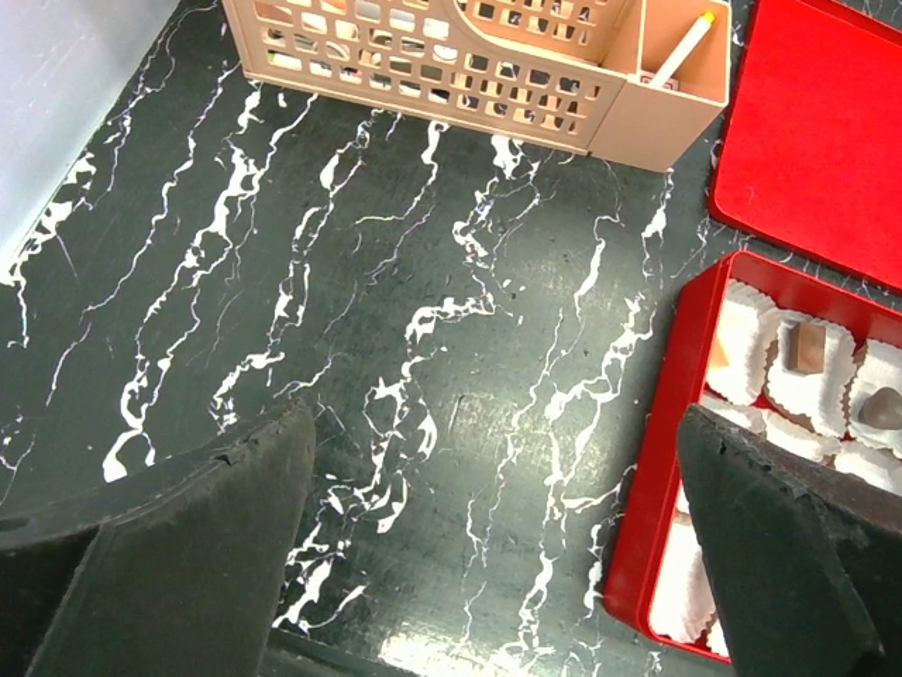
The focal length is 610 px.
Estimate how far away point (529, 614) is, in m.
0.380
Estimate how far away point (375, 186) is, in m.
0.427
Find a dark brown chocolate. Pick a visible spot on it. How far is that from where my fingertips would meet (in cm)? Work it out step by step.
Where the fingertips would meet: pixel (493, 417), depth ≈ 14.9 cm
Dark brown chocolate: pixel (806, 334), depth ≈ 44.2 cm
Ahead = object depth − fingertip depth = 44.2 − 14.9 = 29.3 cm
Right of the fingertips ≈ 22.3 cm
Down from the fingertips ≈ -2.5 cm
Straight-line distance = √(ahead² + right² + down²) = √(29.3² + 22.3² + (-2.5)²) = 36.9 cm
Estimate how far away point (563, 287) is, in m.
0.436
